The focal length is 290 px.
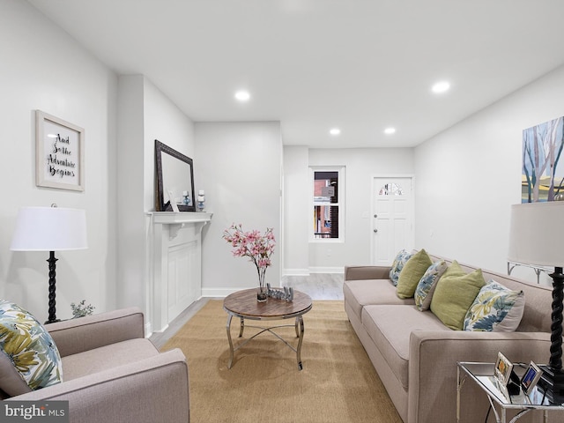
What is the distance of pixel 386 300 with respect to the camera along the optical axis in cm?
254

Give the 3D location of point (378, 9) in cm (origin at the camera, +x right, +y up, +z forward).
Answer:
(64, 133, 192)

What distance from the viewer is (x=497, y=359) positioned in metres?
1.33

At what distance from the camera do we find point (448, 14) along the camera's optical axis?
6.44 feet

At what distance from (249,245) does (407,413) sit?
4.99 ft

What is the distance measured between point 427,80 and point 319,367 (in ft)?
9.45

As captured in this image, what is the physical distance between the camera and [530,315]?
1624 mm

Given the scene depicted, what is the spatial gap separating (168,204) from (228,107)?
1422 millimetres

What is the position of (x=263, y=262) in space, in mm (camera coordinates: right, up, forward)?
(-152, -425, 2455)

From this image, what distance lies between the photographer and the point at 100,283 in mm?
2570

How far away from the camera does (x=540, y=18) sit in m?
2.01

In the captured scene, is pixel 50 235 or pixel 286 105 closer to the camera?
pixel 50 235

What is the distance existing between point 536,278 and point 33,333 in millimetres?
3982

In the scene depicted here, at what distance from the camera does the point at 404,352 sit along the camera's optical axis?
5.28 feet

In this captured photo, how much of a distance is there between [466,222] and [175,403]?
4.27 metres

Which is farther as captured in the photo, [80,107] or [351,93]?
[351,93]

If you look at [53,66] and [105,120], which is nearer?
[53,66]

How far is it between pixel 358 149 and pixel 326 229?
1799mm

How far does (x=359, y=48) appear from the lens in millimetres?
2379

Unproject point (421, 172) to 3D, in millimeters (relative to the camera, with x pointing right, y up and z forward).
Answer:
(2697, 757, 5645)

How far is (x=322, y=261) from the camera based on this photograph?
607 cm

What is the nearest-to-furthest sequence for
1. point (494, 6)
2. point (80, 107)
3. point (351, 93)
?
point (494, 6) < point (80, 107) < point (351, 93)

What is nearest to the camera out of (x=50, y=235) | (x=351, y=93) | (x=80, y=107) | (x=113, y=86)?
(x=50, y=235)
